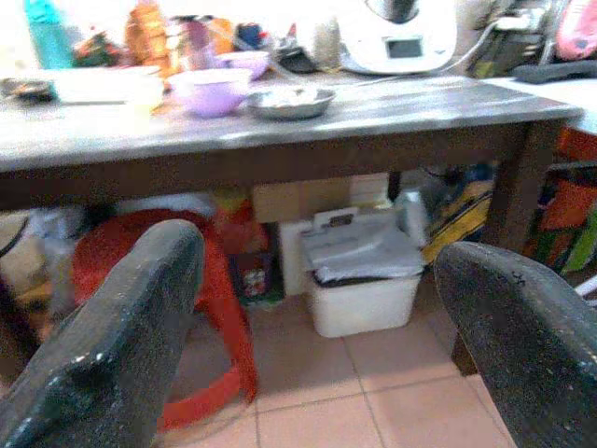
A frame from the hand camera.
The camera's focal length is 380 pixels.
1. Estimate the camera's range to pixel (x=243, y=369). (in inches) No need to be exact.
~36 in
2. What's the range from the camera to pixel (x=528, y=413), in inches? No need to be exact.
~3 in
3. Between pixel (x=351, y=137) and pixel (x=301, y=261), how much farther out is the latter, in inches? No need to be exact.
~25 in
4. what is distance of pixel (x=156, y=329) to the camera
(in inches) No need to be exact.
~3 in
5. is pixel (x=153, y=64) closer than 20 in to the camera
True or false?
false
